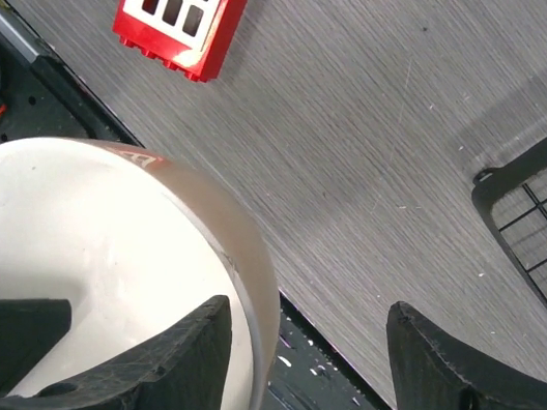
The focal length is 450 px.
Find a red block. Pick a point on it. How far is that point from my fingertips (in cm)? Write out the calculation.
Where the fingertips would meet: pixel (307, 308), depth ≈ 14.9 cm
Red block: pixel (180, 30), depth ≈ 27.5 cm
Forward = object depth - fingertip depth = 27.5 - 14.9 = 12.6 cm
Right of the fingertips ≈ -8.1 cm
Down from the fingertips ≈ -15.6 cm
Distance = √(forward² + right² + down²) = √(12.6² + (-8.1)² + (-15.6)²) = 21.6 cm
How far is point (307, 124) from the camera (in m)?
0.32
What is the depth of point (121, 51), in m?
0.32
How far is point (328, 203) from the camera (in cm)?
33.2
